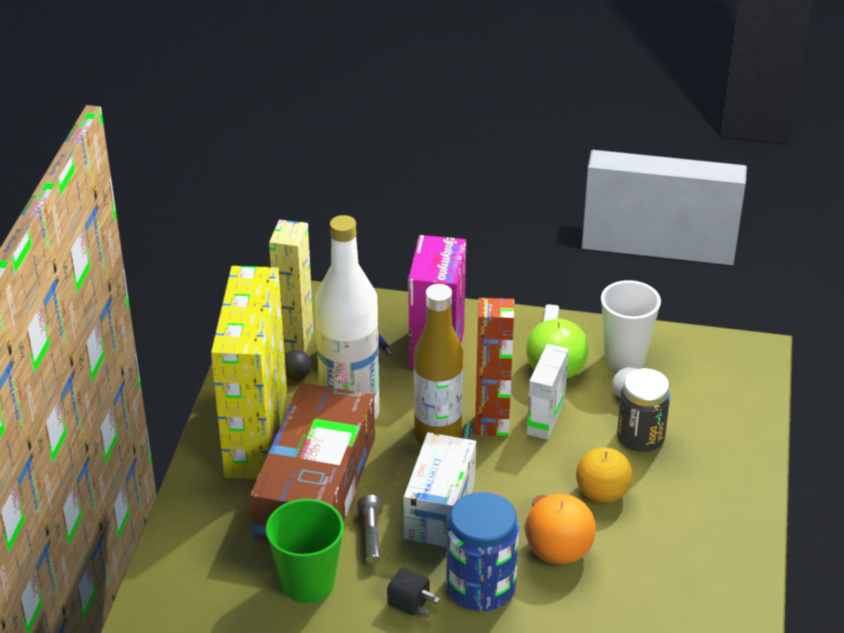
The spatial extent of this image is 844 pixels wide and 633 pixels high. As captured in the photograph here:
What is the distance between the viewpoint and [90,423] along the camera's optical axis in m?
2.415

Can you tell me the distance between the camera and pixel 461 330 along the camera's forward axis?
229.0 cm

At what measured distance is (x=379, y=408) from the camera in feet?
7.265

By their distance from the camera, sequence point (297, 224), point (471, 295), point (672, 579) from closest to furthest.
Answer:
point (672, 579) < point (297, 224) < point (471, 295)

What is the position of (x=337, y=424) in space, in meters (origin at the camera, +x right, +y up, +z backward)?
(-0.102, -0.131, -2.085)

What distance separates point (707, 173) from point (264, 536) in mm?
1767

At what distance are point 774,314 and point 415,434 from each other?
5.066ft

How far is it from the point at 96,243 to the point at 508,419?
0.629 m

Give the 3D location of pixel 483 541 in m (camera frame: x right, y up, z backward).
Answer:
(0.067, -0.246, -1.882)

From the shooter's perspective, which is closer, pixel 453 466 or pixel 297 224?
pixel 453 466

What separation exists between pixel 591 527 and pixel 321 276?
171.9 centimetres

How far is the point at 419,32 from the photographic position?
172.22 inches

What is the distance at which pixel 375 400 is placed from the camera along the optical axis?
218.3cm

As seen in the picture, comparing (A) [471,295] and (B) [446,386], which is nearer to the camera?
(B) [446,386]

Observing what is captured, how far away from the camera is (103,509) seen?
2.521 meters

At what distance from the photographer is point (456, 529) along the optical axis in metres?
1.893

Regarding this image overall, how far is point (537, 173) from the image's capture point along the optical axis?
3904mm
